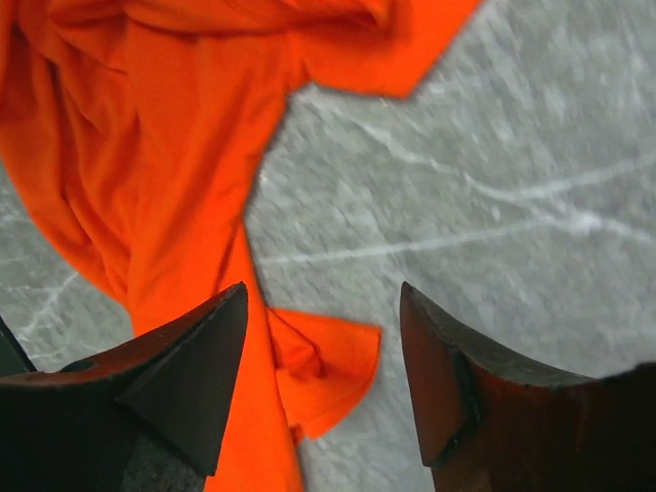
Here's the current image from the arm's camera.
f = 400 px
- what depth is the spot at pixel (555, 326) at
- ~27.0 centimeters.
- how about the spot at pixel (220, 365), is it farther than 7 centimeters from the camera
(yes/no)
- Yes.
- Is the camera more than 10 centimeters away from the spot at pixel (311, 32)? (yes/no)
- Yes.
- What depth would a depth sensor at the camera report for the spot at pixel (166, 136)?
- ~26.9 centimeters.
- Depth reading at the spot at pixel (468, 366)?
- ~7.6 centimeters.
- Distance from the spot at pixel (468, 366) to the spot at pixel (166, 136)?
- ~25.6 centimeters.
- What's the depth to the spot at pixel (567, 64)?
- ~24.1 centimeters.
